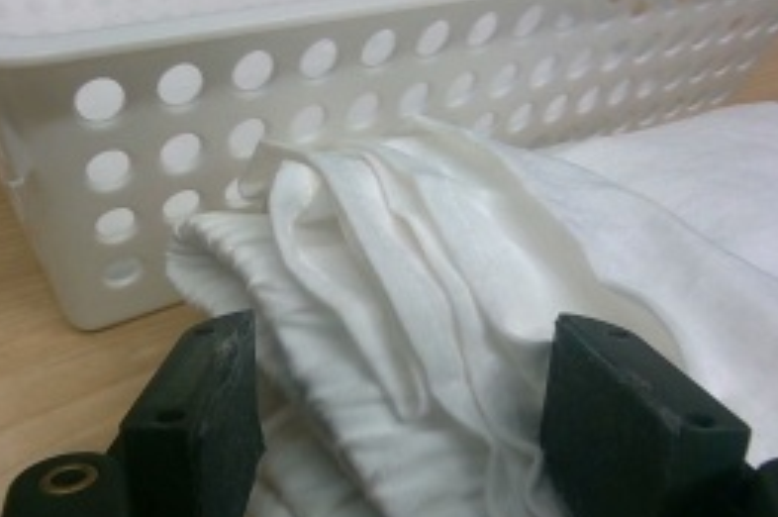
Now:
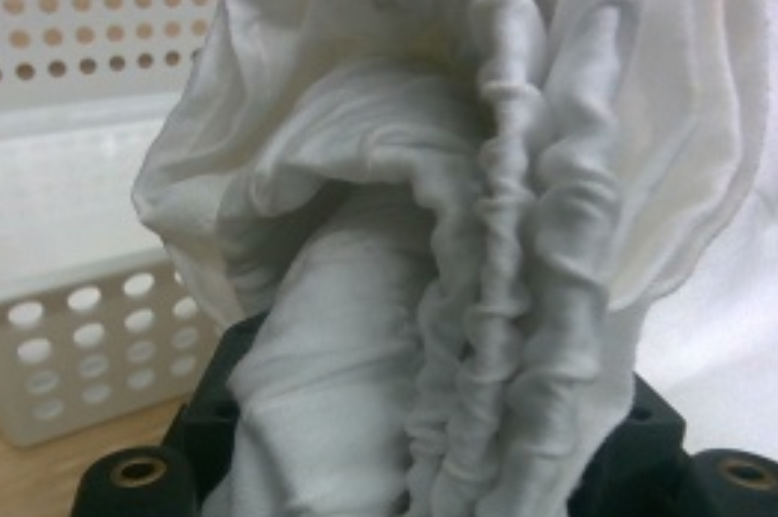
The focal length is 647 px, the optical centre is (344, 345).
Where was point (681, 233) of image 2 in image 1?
moved
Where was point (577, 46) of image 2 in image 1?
out of view
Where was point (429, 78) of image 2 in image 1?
out of view
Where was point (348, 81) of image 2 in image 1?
out of view
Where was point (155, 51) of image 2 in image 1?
out of view
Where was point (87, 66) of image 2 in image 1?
out of view
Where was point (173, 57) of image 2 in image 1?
out of view
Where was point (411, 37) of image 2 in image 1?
out of view
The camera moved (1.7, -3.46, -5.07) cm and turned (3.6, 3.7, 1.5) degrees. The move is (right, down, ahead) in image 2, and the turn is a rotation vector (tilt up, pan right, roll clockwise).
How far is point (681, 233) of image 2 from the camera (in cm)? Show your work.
Match in image 1: it moved, so can't triangulate
Depth by eye ≈ 6.8 cm
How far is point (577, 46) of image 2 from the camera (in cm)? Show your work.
Match in image 1: out of view, so can't triangulate
Depth by eye ≈ 6.3 cm
